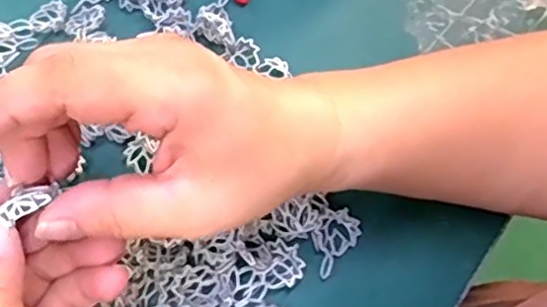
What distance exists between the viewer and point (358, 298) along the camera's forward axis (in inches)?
12.12

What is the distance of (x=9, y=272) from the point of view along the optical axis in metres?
0.199

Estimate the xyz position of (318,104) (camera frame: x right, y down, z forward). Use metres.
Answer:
(0.016, -0.019, 0.240)

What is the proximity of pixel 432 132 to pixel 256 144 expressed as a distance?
82 mm

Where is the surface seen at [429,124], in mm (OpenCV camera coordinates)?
(61, -12, 255)

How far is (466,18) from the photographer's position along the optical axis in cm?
36.9

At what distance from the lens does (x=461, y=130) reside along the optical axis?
0.256 meters

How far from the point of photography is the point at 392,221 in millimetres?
321

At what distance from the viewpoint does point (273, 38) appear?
34.1 centimetres

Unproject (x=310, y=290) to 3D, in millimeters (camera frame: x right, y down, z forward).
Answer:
(16, 63, 304)

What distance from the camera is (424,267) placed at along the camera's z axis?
0.317m

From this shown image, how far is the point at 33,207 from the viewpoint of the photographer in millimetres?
207

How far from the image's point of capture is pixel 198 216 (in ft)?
0.699
